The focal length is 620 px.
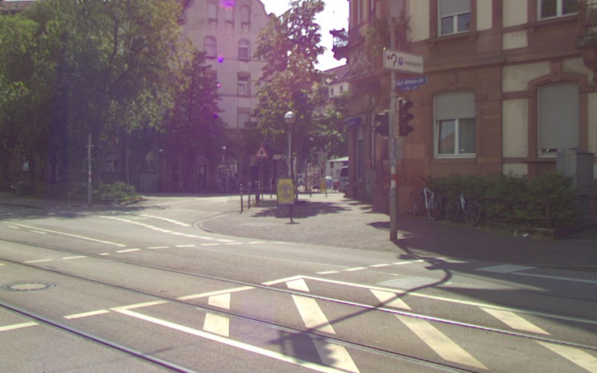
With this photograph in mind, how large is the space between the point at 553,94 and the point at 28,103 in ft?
75.2

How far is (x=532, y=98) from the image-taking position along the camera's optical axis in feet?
61.6

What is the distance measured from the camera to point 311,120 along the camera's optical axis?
90.7 feet

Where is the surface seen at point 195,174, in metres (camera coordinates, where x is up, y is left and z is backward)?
(1.16, 9.85, -57.79)

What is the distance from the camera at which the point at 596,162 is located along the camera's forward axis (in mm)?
17228

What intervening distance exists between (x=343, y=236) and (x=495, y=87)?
7.32 meters

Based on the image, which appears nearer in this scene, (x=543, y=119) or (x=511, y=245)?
(x=511, y=245)

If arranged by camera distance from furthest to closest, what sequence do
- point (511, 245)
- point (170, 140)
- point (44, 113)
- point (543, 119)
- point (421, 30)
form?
point (170, 140) > point (44, 113) > point (421, 30) > point (543, 119) > point (511, 245)

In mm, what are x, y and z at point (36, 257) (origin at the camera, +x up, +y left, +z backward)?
(-1225, 4569, -10289)

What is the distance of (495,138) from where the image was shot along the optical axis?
19.3m

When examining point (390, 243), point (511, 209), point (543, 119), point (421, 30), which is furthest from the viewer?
point (421, 30)

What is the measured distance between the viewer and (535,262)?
1140 centimetres

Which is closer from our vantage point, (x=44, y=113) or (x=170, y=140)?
(x=44, y=113)

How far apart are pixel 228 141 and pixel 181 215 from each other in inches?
1268

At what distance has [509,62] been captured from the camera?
19096 millimetres

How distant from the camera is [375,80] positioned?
22333 millimetres

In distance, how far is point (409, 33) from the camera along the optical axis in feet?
68.8

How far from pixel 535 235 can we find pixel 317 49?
20.7m

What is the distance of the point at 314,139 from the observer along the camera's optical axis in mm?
26908

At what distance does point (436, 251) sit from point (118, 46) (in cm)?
2456

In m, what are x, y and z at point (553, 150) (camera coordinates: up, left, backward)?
(1.01, -7.04, -18.77)

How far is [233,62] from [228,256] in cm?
5082
